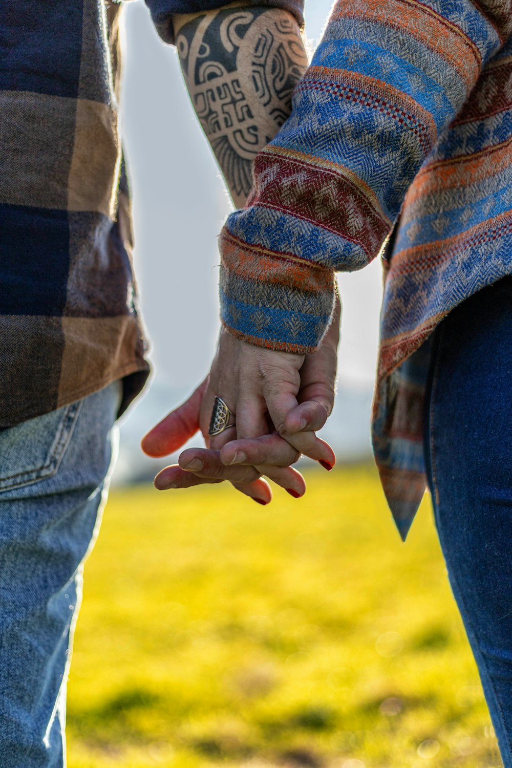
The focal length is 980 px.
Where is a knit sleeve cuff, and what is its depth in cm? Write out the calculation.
Location: (273, 296)
Endpoints: (221, 259), (324, 333)
Apparent size = √((324 - 221)² + (333 - 259)²) = 127 px
True size ≈ 11.0 cm
Depth = focal length × true size / apparent size = 980 × 11.0 / 127 = 84.9 cm
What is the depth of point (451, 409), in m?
0.892
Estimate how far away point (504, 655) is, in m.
0.850
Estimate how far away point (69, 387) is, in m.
0.946
